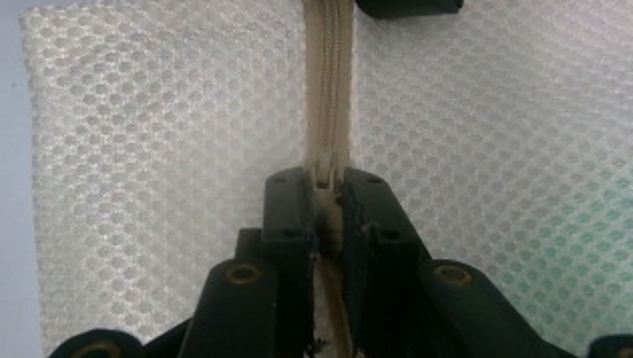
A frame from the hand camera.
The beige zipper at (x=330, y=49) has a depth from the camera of 5 inches.
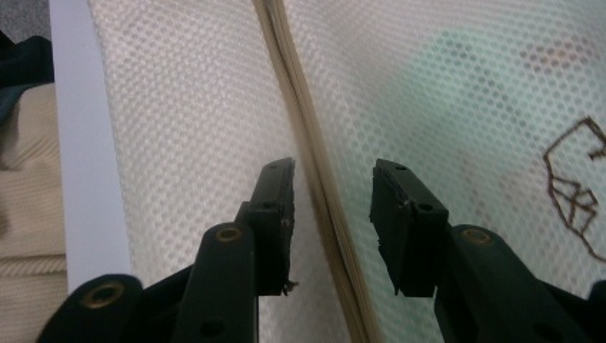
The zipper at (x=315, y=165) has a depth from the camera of 5 inches.
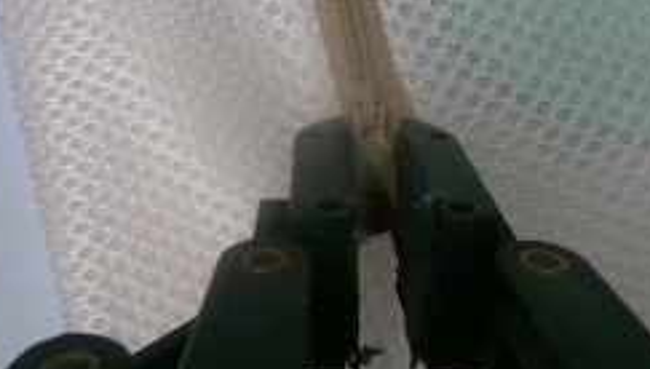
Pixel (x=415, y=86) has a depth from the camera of 5 inches.
